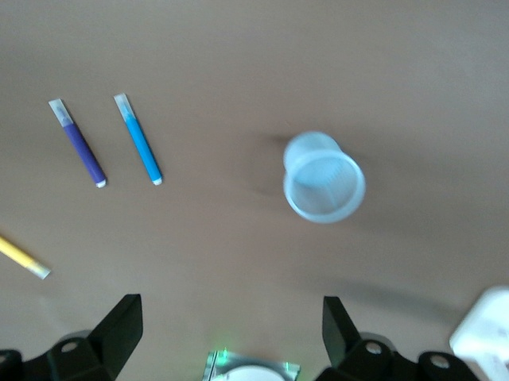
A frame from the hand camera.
**Question:** If a vertical line is drawn on the image halfway between the blue cup at (x=324, y=186) and the blue marker at (x=137, y=139), is the blue marker at (x=137, y=139) to its left or right?
**Answer:** left

**Question:** After a horizontal flip of this frame, like a selfie preview, where would the blue marker at (x=137, y=139) appear: right or left?
**Answer:** right

